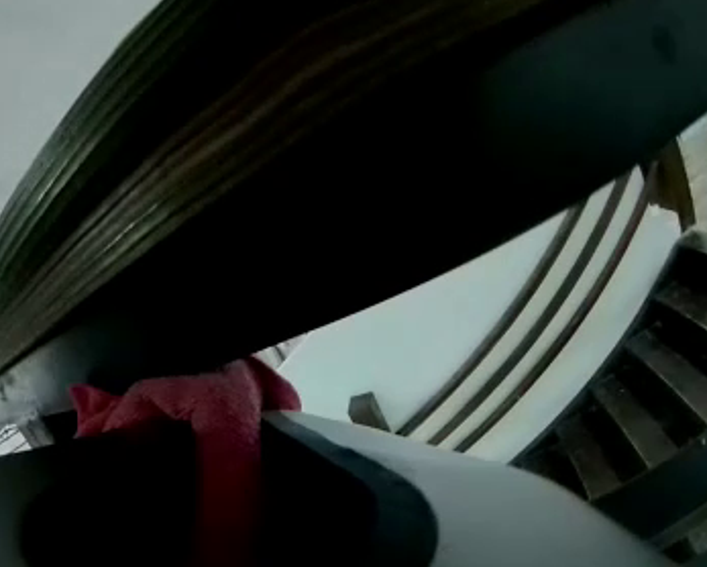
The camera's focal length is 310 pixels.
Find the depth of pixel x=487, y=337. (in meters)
1.73 meters
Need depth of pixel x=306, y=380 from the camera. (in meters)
1.96 meters
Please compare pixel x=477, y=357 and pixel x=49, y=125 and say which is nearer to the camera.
pixel x=477, y=357
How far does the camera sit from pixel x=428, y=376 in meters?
1.85 meters
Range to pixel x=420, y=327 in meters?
1.78 meters
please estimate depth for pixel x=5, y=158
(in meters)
1.88 meters
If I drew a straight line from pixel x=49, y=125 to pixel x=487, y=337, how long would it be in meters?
4.69 meters
